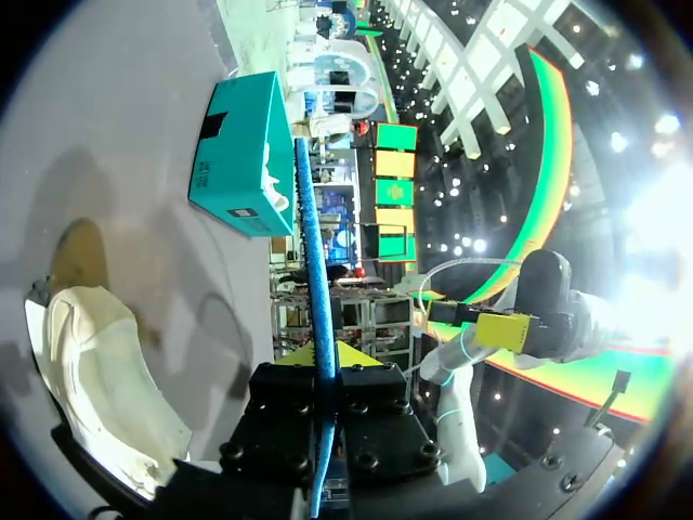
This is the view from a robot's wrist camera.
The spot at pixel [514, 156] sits 333.4 cm from the camera.
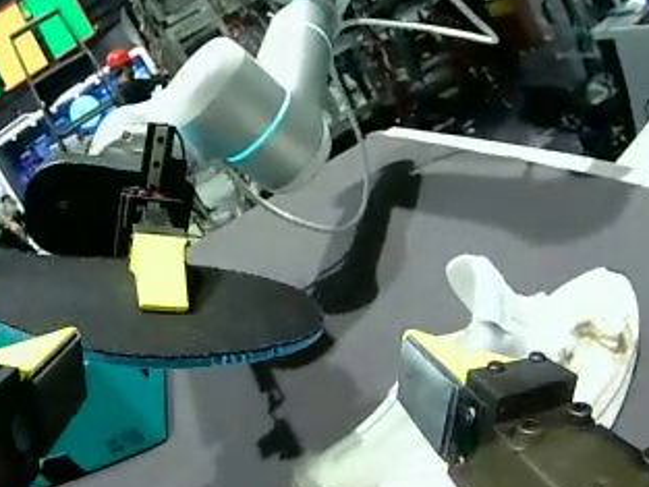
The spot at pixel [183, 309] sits 18.2 cm from the camera.
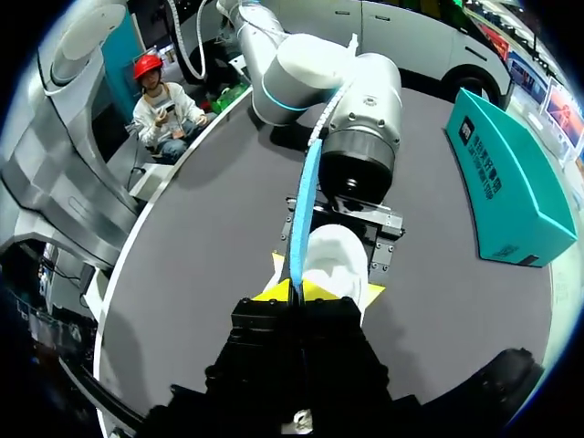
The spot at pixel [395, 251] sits 23.4 cm from the camera.
